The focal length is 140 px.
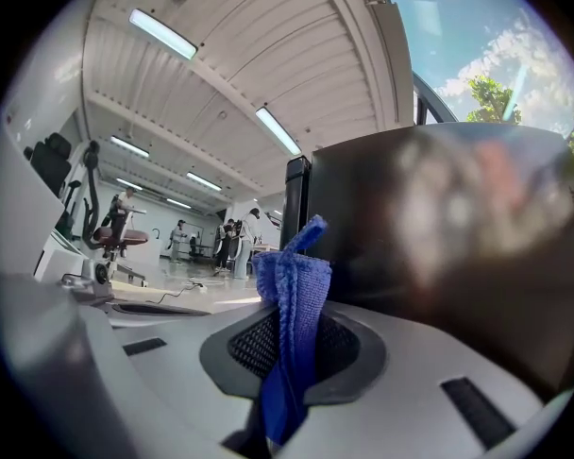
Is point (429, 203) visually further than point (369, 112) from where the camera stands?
No

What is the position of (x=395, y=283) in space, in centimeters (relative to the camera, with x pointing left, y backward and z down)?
(-6.8, -7.4, 3.5)

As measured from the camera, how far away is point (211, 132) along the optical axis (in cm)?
266.1

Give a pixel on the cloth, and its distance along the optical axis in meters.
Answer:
(294, 315), 0.075 meters

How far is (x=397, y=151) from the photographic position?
86 mm

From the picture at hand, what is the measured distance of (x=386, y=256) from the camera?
80 millimetres

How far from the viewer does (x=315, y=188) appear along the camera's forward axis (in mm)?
125

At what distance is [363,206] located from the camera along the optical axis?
0.315 feet

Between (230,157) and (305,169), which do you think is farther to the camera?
(230,157)

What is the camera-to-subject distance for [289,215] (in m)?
0.14

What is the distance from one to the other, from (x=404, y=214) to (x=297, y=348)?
11.2cm

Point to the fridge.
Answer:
(445, 231)

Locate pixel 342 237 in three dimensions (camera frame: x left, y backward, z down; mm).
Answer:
(-41, -102, 6)

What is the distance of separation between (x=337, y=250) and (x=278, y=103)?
295.2 centimetres

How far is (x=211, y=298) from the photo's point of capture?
1.20 metres

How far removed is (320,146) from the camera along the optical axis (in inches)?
99.10

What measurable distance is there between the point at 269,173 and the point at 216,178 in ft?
6.24

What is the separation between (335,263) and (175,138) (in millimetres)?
4298

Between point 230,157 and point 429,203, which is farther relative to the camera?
point 230,157
